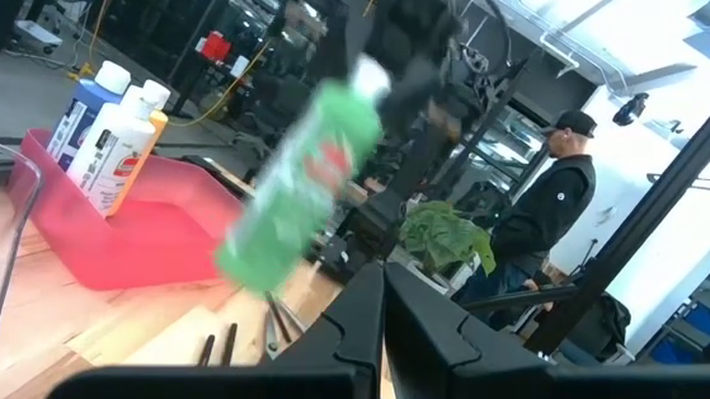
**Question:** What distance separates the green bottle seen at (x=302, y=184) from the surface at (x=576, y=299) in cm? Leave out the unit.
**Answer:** 65.8

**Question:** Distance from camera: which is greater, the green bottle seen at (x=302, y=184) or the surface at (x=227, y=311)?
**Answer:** surface at (x=227, y=311)

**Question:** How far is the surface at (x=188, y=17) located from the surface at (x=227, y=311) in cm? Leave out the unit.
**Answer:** 440.7

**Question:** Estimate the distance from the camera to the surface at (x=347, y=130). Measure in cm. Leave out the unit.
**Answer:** 26.1

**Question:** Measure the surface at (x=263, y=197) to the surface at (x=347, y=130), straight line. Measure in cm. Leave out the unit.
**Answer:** 6.7

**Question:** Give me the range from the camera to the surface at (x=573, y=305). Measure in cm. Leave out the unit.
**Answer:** 72.6

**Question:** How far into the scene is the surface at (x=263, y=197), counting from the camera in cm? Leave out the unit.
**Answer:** 24.9

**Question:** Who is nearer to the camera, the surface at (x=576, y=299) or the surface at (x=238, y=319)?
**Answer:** surface at (x=238, y=319)

